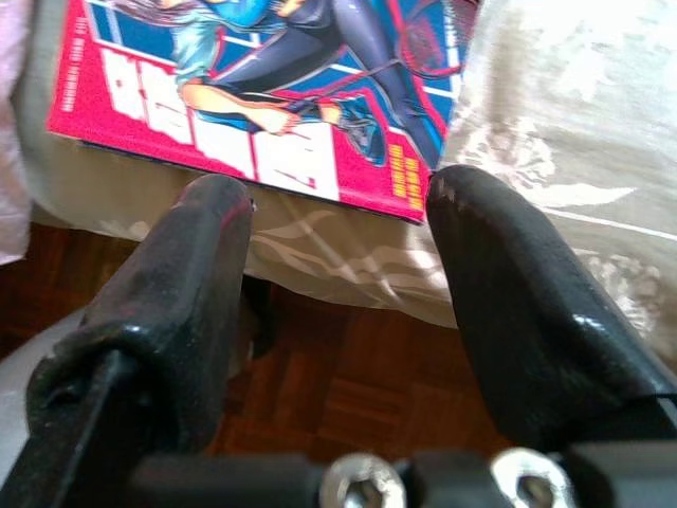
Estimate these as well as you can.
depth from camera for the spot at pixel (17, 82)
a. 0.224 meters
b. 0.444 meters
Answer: a
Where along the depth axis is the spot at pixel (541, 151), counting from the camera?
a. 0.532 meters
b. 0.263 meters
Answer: b
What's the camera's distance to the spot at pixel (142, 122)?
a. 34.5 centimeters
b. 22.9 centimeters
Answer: b
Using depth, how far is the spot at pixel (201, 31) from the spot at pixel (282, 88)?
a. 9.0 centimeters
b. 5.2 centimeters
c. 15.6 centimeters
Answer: b
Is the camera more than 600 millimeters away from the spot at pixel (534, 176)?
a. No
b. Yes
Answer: a
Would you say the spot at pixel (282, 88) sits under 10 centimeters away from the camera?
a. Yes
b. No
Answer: b
